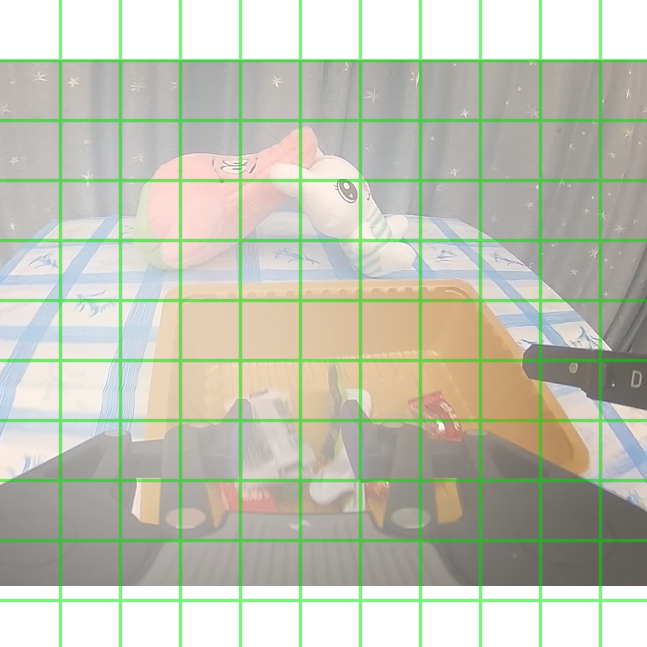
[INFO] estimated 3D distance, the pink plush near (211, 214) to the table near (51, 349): 21 cm.
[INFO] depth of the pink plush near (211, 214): 37 cm.
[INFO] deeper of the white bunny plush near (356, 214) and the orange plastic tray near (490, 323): The white bunny plush.
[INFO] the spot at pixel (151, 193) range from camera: 39 cm.
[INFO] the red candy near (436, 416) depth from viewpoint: 28 cm.
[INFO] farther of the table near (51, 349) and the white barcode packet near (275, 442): The table.
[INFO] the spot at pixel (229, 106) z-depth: 60 cm.
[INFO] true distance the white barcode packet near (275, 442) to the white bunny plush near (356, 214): 27 cm.
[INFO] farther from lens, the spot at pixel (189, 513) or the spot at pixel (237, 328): The spot at pixel (237, 328).
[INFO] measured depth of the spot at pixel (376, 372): 33 cm.
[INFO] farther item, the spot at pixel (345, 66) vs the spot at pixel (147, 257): The spot at pixel (345, 66).
